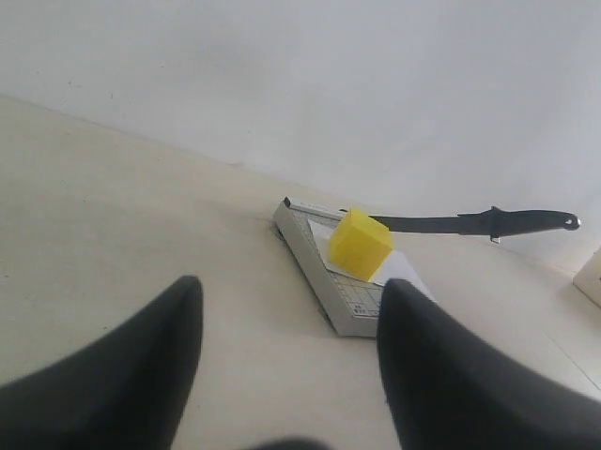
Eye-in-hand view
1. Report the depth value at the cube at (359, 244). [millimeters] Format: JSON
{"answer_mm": 569}
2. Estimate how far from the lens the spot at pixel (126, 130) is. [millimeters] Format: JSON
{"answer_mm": 677}
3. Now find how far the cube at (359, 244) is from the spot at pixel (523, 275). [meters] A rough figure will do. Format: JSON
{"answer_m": 0.61}
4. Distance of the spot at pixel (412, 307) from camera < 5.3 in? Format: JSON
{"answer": true}
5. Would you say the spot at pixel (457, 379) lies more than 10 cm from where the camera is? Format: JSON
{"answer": false}
